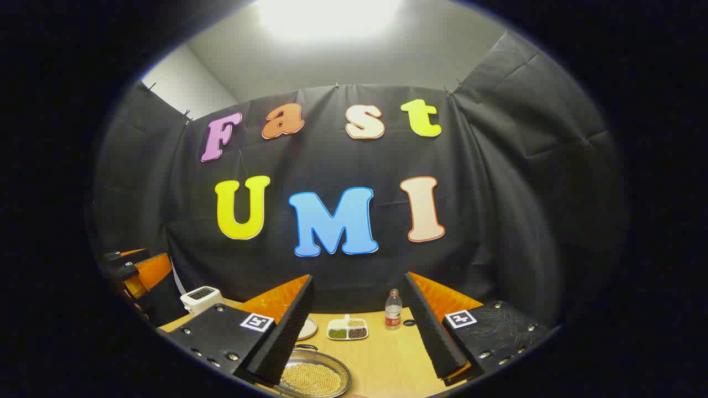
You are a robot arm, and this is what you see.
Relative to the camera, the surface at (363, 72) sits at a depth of 1.422 metres.
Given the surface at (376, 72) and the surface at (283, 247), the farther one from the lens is the surface at (376, 72).
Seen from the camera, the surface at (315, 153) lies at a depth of 0.752 metres.
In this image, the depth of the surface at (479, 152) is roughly 0.705 metres.
